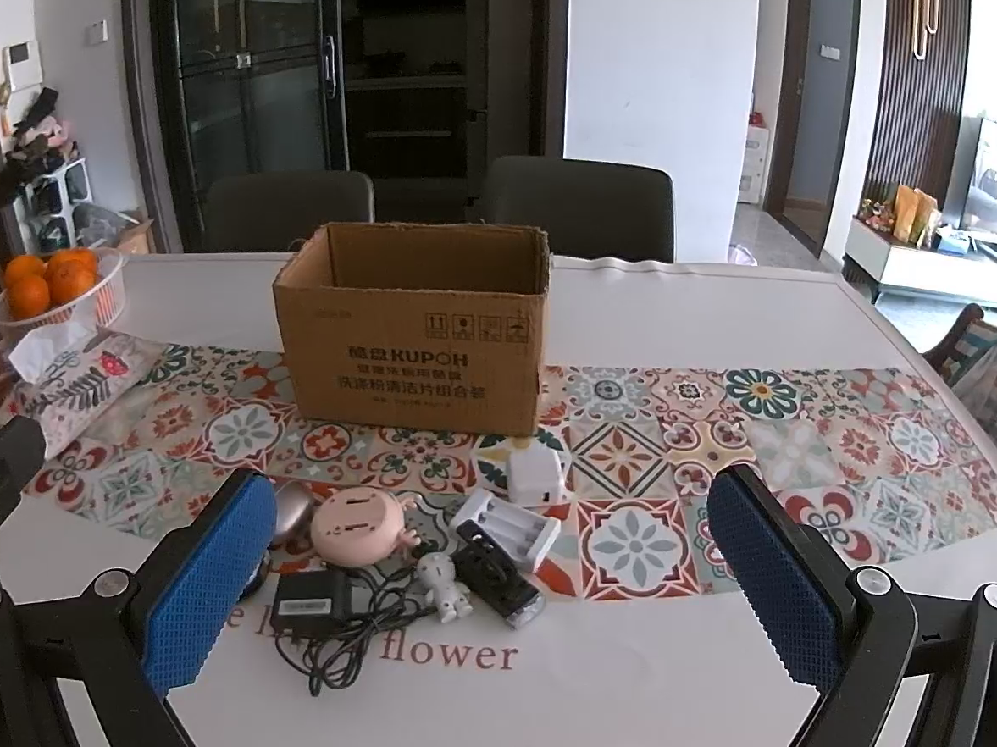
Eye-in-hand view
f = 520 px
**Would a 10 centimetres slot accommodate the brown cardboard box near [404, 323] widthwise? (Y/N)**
N.

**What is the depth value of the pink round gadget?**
34.9 centimetres.

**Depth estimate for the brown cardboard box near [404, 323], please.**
41.7 centimetres.

